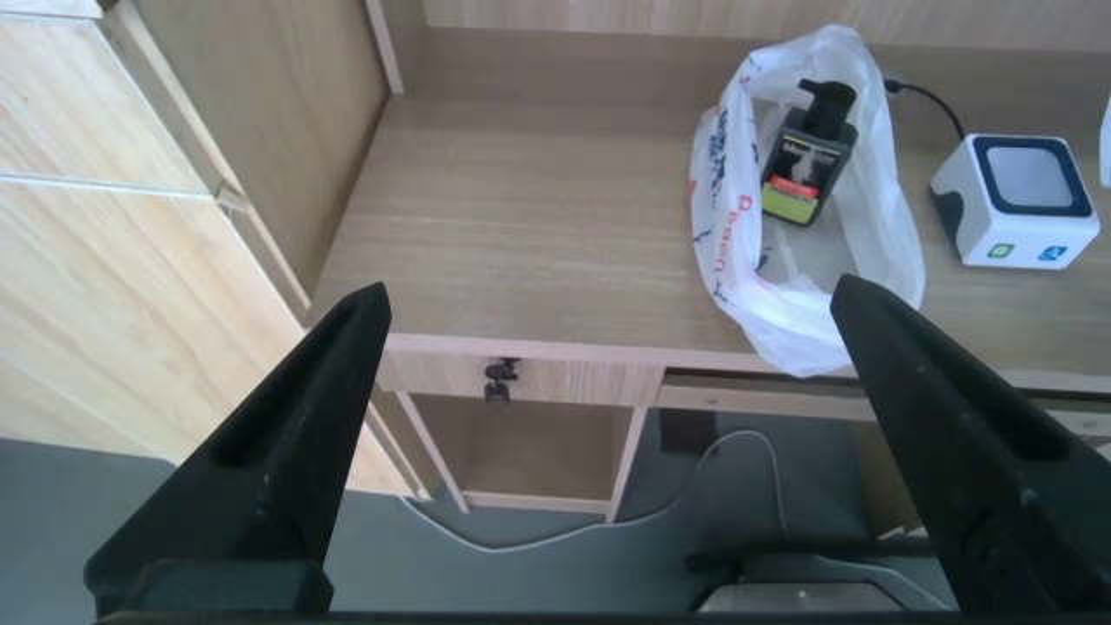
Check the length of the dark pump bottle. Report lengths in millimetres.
128
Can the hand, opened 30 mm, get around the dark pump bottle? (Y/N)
N
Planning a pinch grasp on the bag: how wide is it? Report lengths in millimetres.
169
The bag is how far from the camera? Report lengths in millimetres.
533
